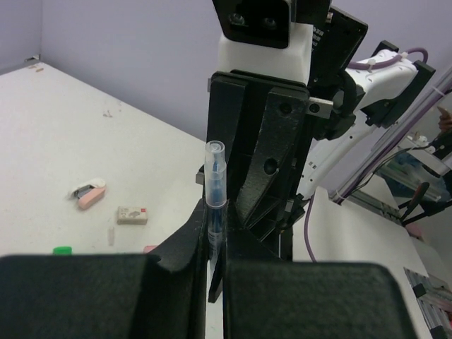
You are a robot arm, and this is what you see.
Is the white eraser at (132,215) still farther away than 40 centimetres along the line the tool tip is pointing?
no
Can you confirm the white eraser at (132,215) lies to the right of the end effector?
no
